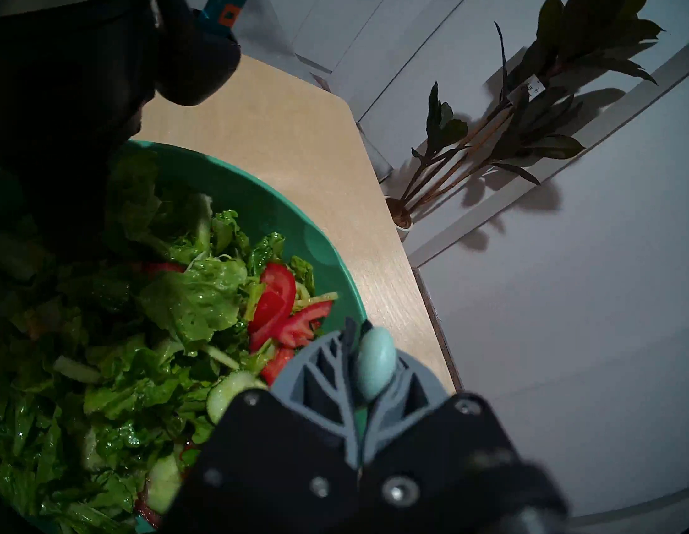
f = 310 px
Input: Camera-to-surface at 384,145 range? I need it in meters.
Output: ~2.05 m
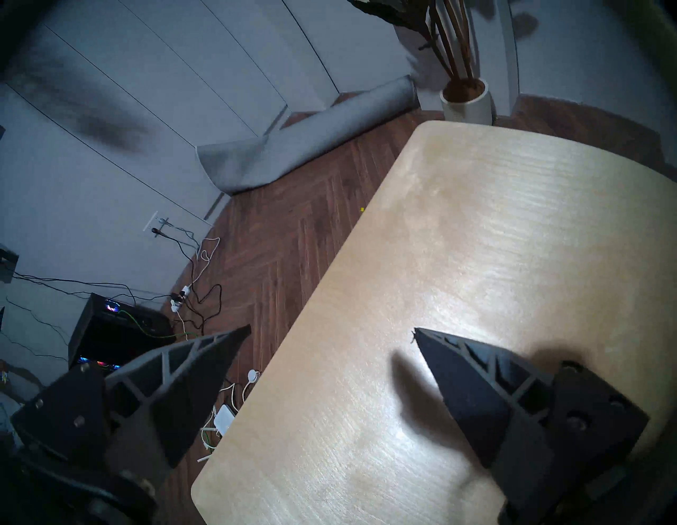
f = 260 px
Input: Camera-to-surface at 183,22 range? I need it in meters.
Output: ~1.32 m
